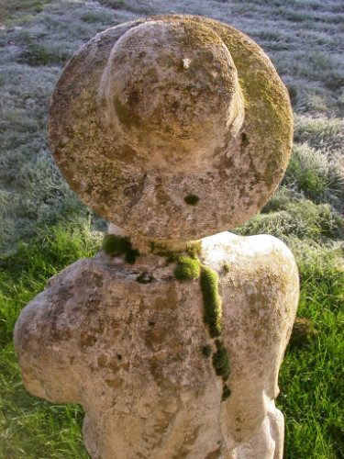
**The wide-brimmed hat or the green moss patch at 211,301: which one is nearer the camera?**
the wide-brimmed hat

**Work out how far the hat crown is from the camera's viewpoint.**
89.5 cm

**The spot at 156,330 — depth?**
106.4 cm

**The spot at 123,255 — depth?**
111.2 cm

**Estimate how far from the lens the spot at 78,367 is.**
107.5 cm

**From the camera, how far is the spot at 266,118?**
100.9 cm

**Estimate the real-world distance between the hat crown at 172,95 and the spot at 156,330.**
35.0 cm

